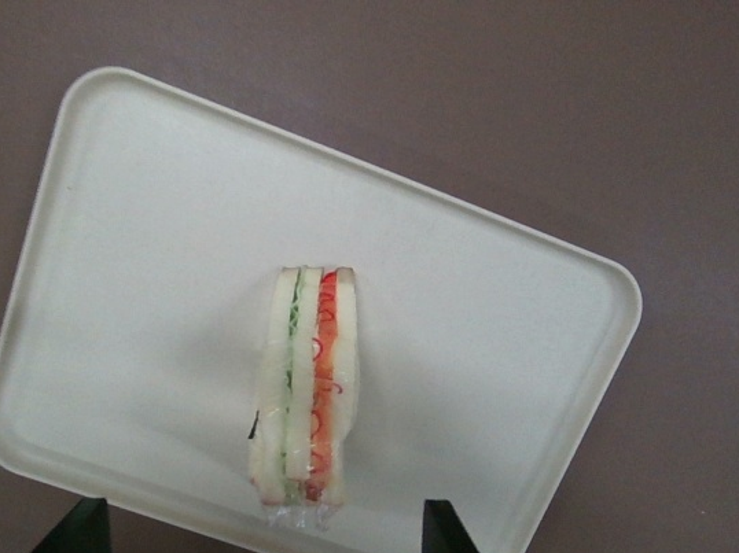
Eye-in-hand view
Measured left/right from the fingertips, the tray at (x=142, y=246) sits 9.1 centimeters left.
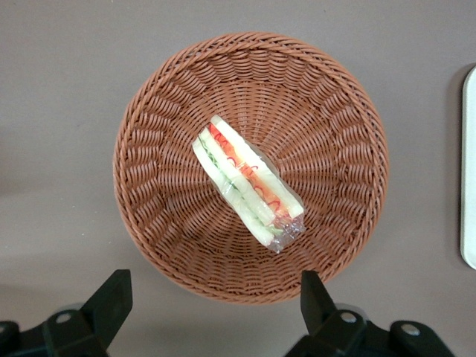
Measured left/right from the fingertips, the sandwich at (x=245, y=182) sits 1.7 centimeters right.
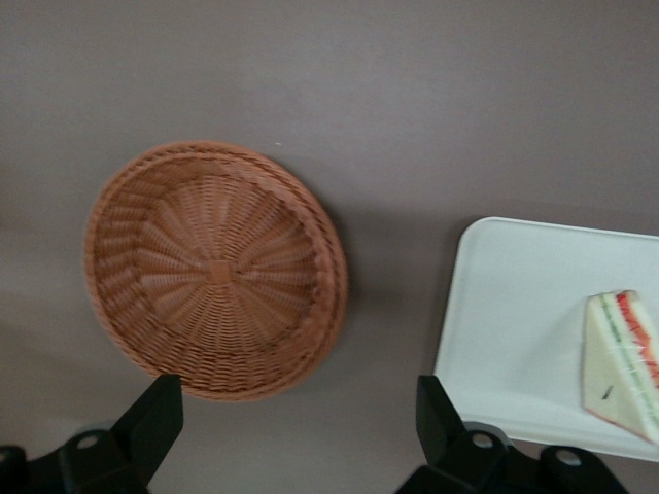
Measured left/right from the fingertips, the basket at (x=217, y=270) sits 12.0 centimeters left.
